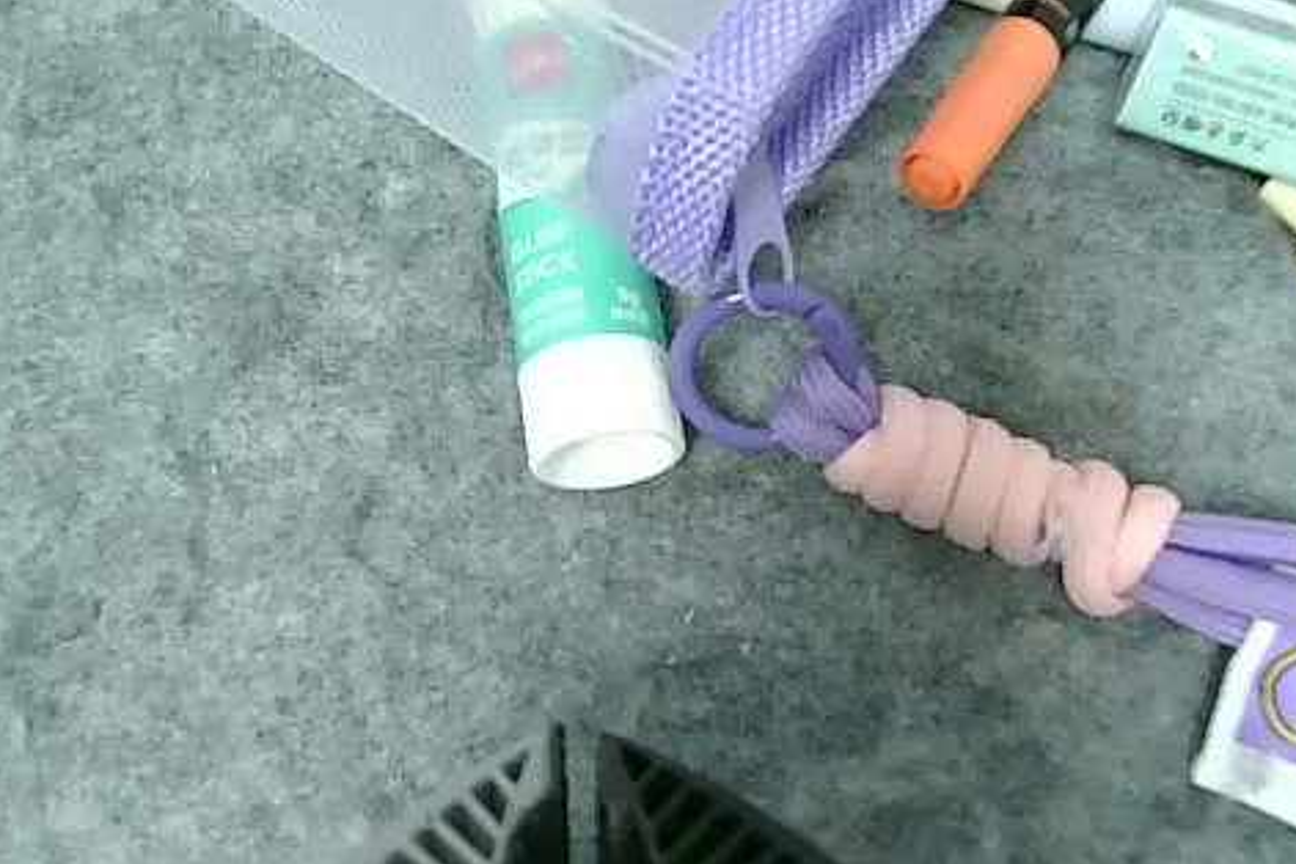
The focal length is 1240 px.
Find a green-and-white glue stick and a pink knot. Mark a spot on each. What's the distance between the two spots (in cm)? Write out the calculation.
Green-and-white glue stick: pixel (562, 317), depth ~ 15.4 cm
Pink knot: pixel (1000, 488), depth ~ 15.2 cm
Gap in the image plane ~ 5.8 cm
Depth gap = 15.4 - 15.2 = 0.2 cm
Total distance = sqrt(gap in the image plane**2 + depth gap**2) = sqrt(5.8**2 + 0.2**2) = 5.8 cm
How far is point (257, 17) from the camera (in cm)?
18.7
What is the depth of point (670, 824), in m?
0.119
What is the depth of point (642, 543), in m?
0.164
